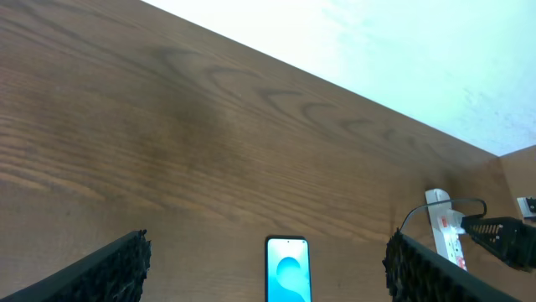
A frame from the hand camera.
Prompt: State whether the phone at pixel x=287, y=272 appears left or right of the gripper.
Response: right

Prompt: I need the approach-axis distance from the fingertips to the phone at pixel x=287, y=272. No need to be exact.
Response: around 9 in

